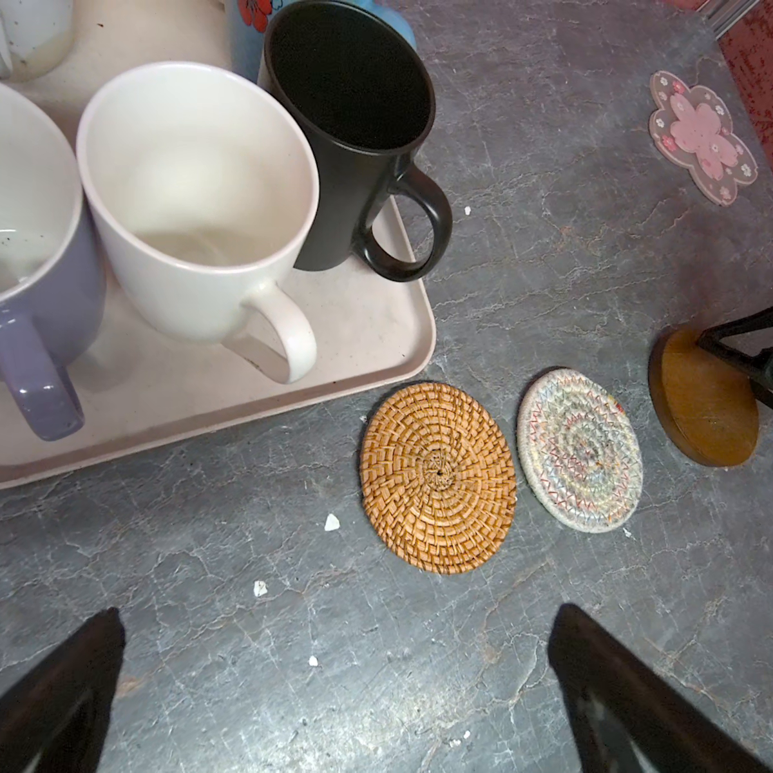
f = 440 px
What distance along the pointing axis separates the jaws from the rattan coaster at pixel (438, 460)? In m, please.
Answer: about 0.157 m
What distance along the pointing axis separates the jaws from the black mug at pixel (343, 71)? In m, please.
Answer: about 0.216 m
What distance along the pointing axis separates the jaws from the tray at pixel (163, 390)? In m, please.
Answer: about 0.142 m
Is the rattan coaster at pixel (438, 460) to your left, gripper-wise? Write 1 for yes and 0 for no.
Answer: 0
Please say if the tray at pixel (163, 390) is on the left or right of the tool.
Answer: left
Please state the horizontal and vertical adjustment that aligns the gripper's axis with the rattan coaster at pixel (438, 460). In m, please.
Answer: right by 0.065 m, down by 0.072 m
